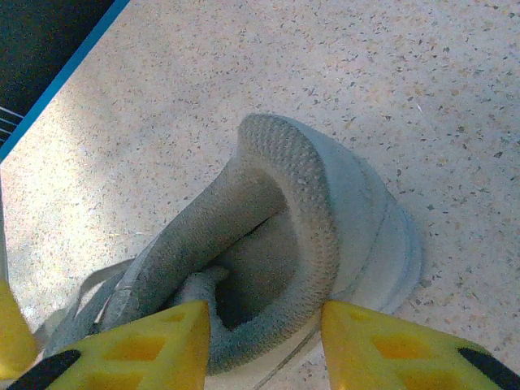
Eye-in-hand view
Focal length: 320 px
Operator: Say whether the heel collar @ (301,204) is less than 0.027 meters from the pincer tips. (Y/N)
Robot: N
